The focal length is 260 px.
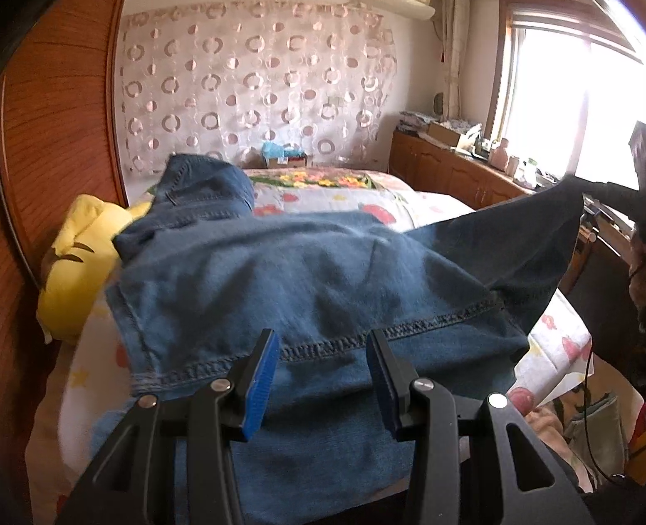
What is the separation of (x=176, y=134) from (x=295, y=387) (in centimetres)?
209.1

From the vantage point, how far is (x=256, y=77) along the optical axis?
149.9cm

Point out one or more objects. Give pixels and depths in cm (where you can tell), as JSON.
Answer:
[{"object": "pants", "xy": [310, 286], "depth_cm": 18.8}, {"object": "cushion", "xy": [77, 261]}]

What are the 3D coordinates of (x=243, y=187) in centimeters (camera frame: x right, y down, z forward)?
(-12.7, -11.9, 38.1)

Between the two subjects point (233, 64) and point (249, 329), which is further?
point (233, 64)

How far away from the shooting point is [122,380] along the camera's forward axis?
0.147 metres

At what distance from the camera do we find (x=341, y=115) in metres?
1.856

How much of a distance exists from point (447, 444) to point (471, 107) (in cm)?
237.3

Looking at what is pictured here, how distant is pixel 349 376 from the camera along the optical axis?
0.466ft

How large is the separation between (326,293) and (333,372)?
0.195ft

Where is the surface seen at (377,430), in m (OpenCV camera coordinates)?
(0.031, 0.096, 0.121)

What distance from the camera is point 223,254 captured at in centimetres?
19.3

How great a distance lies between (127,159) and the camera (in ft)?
4.889

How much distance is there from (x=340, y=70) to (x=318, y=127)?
0.539 meters

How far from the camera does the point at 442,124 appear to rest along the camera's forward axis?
64.38 inches

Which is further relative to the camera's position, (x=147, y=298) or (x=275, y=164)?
(x=275, y=164)

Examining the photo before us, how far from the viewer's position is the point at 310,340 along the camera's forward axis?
161 mm

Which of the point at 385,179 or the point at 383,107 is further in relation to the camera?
the point at 383,107
